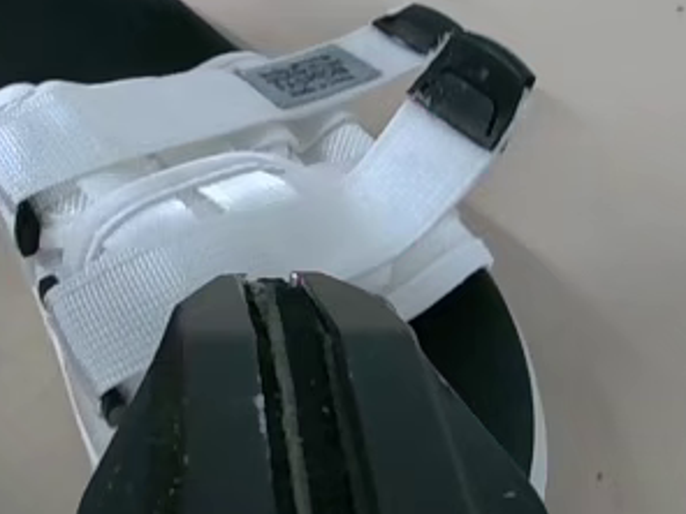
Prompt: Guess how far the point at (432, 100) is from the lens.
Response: 18 centimeters, roughly.

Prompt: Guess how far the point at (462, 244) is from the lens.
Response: 18 centimeters, roughly.

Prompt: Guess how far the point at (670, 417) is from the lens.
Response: 21 centimeters, roughly.

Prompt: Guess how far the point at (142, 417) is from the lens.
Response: 7 centimeters, roughly.

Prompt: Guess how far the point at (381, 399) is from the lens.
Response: 7 centimeters, roughly.

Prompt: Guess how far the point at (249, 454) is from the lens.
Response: 6 centimeters, roughly.

